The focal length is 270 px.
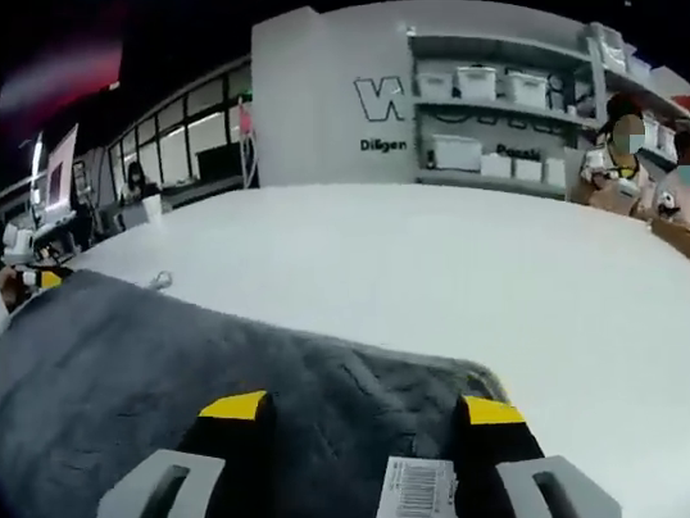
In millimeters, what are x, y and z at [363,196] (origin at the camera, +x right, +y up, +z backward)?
(47, 159, -680)

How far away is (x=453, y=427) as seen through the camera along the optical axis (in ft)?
0.333

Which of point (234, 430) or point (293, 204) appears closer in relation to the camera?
point (234, 430)

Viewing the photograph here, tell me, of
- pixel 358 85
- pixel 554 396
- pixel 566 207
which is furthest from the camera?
pixel 358 85

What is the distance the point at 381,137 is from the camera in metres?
2.402

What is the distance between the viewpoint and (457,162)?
6.274ft

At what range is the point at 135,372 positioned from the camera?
0.461 feet

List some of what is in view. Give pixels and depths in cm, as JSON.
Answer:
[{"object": "towel", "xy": [185, 353], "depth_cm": 16.4}]

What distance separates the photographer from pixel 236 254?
1.156 ft

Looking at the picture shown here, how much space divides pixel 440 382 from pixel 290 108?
297.5 centimetres

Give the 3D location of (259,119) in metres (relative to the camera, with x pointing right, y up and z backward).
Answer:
(-0.945, 1.545, -2.618)

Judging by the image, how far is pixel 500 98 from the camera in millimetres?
1503

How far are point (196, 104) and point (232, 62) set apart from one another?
100.4 centimetres

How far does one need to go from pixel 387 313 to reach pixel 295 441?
12.2 centimetres

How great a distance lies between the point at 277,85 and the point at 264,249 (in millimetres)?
2856

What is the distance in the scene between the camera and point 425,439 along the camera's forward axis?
0.099 meters

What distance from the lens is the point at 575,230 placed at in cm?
38.6

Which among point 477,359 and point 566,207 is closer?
point 477,359
